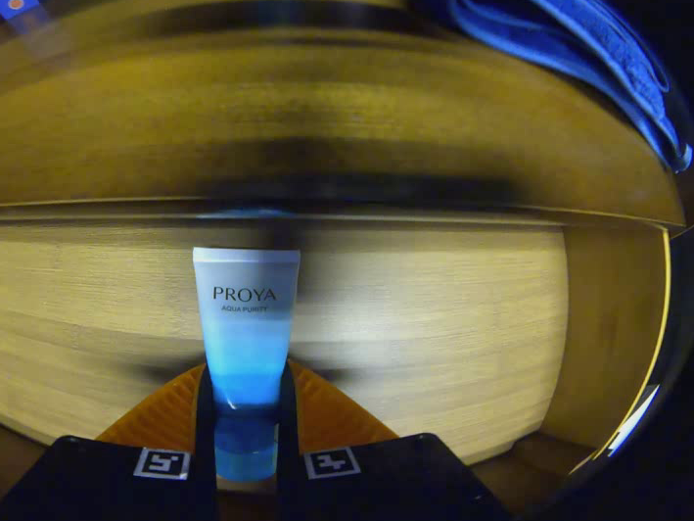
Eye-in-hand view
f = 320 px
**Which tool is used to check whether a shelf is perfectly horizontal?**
A spirit level

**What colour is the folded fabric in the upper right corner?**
The fabric is blue.

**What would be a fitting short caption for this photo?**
Gripper holding a cosmetic tube

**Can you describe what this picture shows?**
A gripper with orange and black fingers holds a white and blue PROYA tube above a light wooden surface, with a blue cloth at the top right.

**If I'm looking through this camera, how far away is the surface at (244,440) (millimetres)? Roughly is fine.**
116

